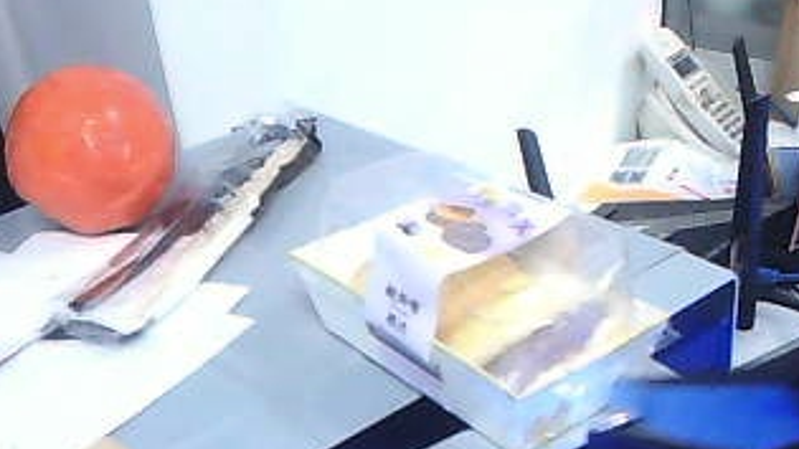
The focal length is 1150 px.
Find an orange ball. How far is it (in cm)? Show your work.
Position in the image: (90, 148)
Edge pixels: (6, 149), (173, 149)
Size in the image = 173 - 6 = 167 px
Real size ≈ 7.5 cm
Depth = focal length · real size / size in the image = 1150 · 7.5 / 167 = 51.6 cm
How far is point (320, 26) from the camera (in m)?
0.87
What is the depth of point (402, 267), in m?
0.41
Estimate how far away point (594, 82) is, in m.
1.16
